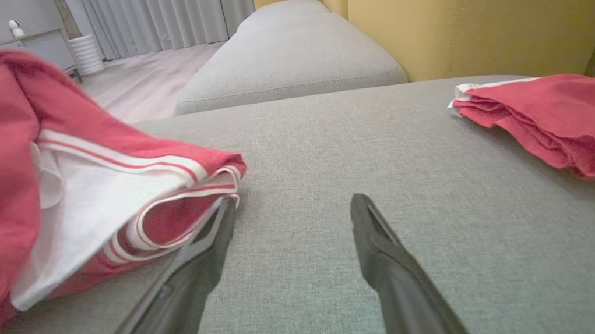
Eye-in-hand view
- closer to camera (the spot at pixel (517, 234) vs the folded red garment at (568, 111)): The spot at pixel (517, 234)
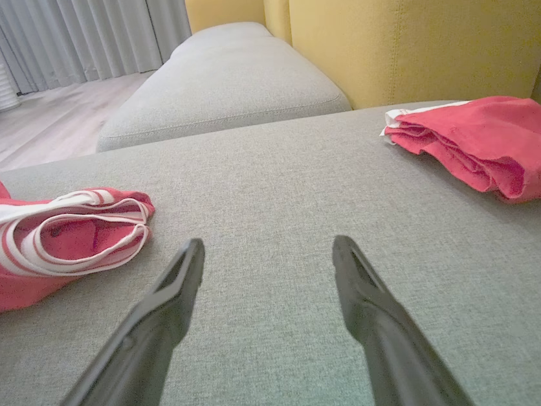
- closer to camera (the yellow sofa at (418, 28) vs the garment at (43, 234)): The garment
